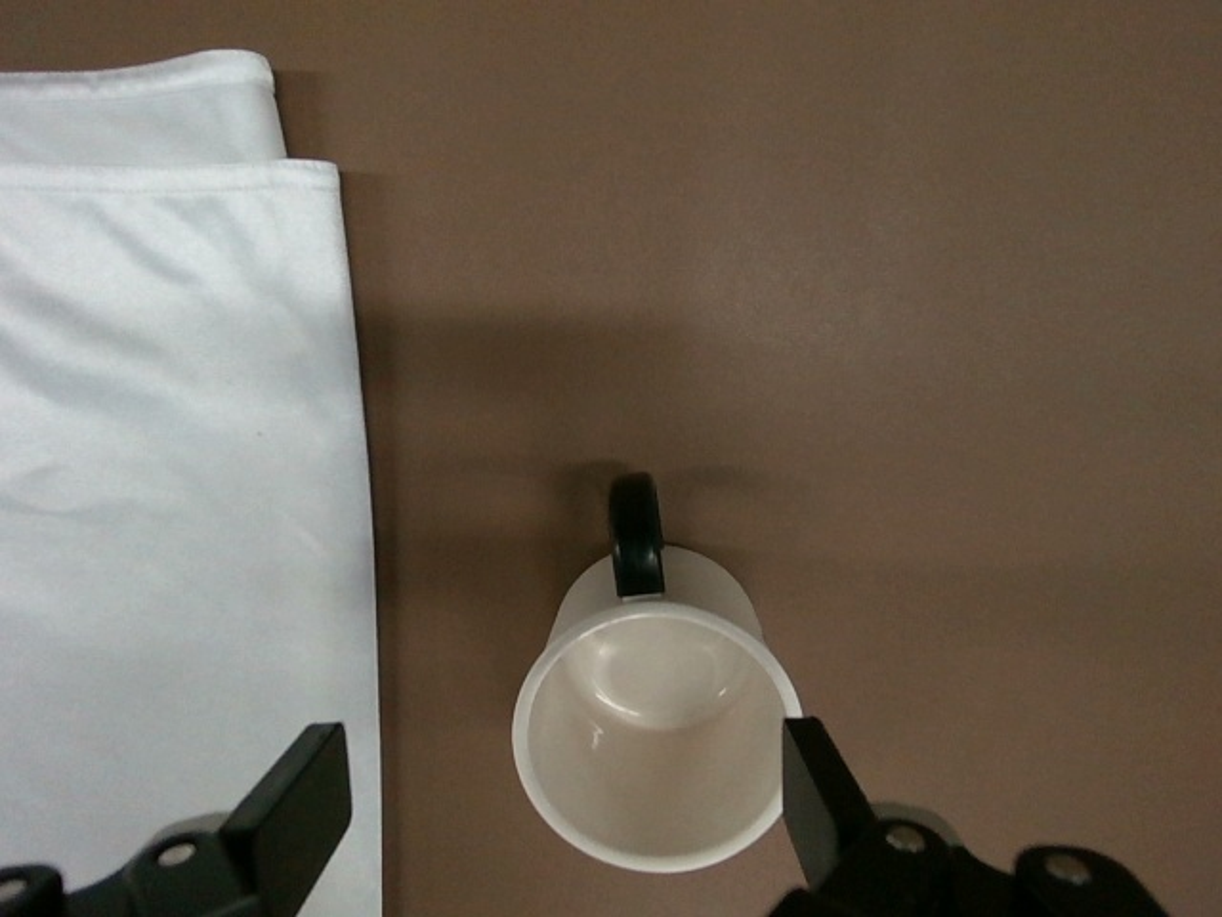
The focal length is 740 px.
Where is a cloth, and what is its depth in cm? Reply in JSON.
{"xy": [188, 533], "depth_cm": 32.2}
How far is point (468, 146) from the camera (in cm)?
28.8
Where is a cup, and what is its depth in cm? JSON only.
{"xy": [655, 698], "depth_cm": 32.4}
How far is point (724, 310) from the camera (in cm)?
29.4
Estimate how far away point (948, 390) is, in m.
0.295
